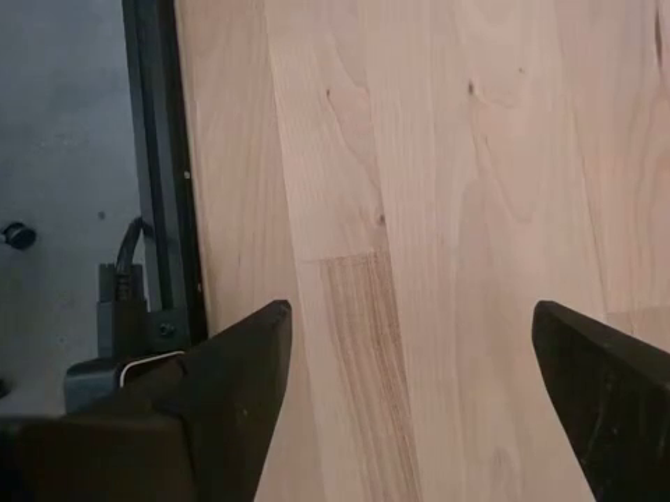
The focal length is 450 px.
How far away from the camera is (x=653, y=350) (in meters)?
0.073

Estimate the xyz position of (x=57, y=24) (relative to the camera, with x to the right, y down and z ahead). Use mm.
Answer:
(-582, -480, 1011)

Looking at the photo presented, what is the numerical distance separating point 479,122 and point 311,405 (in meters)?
0.151

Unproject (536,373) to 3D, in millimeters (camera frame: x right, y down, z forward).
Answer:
(89, 54, 191)

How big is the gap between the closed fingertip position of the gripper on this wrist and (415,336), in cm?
9.7

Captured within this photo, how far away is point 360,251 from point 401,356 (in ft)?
0.167

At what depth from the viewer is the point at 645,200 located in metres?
0.185

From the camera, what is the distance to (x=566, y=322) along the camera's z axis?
88 mm

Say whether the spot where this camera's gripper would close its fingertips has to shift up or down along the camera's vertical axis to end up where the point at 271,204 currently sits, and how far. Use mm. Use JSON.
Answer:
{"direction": "up", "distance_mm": 41}

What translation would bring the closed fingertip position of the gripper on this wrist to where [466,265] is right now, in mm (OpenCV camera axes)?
(38, -12, 91)

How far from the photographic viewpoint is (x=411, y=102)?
0.207m

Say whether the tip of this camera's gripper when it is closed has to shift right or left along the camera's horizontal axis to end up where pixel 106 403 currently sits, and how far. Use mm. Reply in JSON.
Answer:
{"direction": "left", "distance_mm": 52}

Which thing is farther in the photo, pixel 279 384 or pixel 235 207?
pixel 235 207

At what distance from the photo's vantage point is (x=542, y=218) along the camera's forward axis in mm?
193

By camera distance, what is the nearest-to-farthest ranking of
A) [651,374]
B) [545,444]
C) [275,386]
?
[651,374]
[275,386]
[545,444]

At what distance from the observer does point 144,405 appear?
62 mm

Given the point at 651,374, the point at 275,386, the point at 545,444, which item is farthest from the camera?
the point at 545,444

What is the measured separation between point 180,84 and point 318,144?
0.251 feet

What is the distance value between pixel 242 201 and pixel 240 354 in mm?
152

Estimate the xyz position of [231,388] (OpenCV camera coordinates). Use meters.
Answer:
(-0.016, 0.022, 0.073)

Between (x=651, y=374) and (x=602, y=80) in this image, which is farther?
(x=602, y=80)

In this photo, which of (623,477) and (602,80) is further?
(602,80)

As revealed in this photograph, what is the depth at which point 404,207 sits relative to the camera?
205 millimetres

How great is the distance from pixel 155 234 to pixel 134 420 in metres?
0.182

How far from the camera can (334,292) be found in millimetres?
210

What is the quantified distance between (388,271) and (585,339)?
0.127 m

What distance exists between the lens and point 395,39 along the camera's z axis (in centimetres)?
21.0
